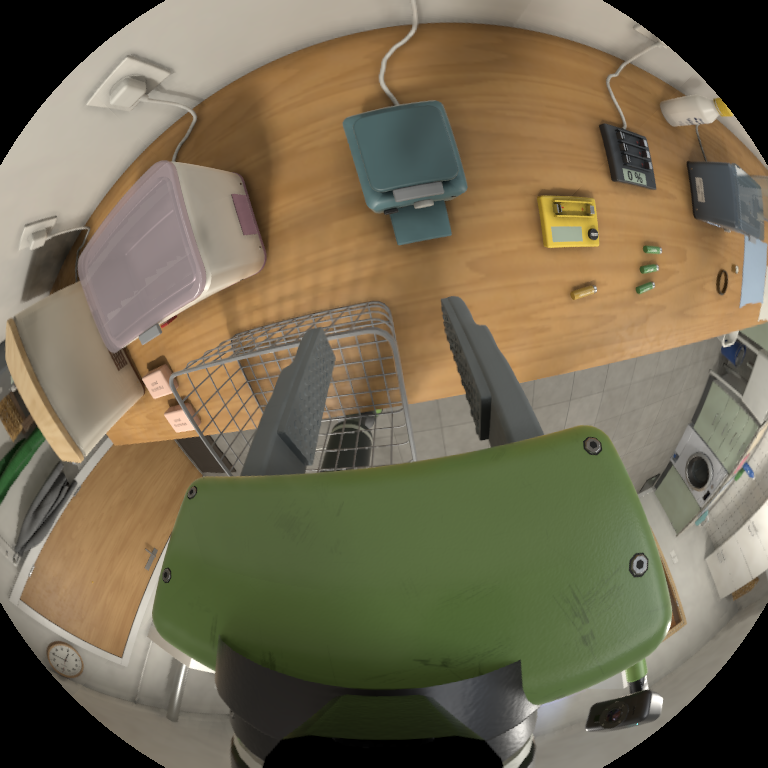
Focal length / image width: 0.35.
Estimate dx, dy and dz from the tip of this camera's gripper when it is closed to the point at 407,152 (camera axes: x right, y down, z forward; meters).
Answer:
(0.022, -0.189, 0.045)

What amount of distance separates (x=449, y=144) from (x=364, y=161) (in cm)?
8.6

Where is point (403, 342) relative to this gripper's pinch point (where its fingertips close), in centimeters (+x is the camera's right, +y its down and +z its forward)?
(2.8, -2.8, 24.6)

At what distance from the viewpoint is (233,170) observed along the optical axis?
9.83 inches

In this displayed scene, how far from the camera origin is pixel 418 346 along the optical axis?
39.1 cm

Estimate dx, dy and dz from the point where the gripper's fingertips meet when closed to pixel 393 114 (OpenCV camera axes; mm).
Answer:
(9, -228, 21)

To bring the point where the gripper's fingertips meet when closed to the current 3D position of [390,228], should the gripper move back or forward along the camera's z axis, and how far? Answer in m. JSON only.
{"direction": "forward", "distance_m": 0.160}

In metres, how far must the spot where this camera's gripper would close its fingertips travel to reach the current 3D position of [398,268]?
0.224

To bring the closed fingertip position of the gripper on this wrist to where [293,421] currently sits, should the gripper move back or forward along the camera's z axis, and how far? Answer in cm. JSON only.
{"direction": "back", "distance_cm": 5.2}

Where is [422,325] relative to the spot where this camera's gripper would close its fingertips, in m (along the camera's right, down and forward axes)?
(0.055, -0.050, 0.230)

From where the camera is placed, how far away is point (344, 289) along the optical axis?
1.147 feet

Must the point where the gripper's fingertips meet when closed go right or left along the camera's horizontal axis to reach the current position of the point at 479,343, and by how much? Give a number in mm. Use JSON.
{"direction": "right", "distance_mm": 33}

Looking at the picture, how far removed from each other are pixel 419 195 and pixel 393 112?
0.098 m

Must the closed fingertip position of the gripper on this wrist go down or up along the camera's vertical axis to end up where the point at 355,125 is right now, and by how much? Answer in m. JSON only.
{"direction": "up", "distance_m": 0.219}

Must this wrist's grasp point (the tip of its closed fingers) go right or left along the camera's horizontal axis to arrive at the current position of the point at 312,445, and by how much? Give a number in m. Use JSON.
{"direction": "left", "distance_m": 0.028}

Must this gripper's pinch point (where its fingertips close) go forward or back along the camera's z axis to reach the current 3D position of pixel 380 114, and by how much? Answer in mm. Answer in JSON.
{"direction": "forward", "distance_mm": 22}

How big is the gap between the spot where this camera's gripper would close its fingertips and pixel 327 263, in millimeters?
241

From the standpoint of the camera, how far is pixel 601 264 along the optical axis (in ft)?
0.952

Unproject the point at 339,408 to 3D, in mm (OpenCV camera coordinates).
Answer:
(-78, 43, 460)

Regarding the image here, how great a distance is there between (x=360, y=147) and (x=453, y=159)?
9.1 cm
